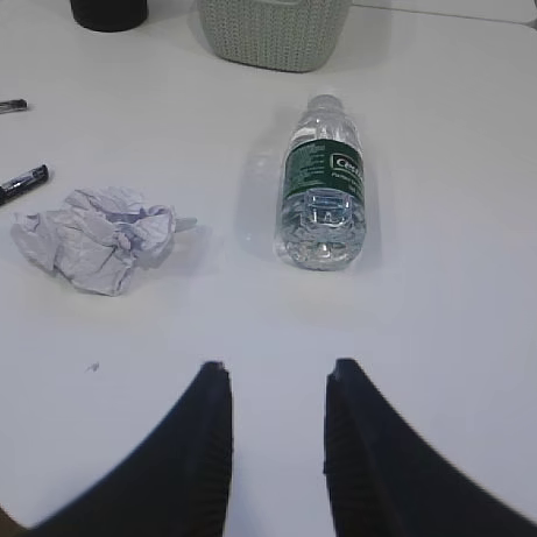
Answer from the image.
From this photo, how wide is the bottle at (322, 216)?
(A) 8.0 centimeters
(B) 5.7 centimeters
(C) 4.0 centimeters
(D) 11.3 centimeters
B
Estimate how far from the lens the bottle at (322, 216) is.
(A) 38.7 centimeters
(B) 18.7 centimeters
A
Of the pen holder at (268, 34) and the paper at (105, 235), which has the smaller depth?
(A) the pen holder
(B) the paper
B
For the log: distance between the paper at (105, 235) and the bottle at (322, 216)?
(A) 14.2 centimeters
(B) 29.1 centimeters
A
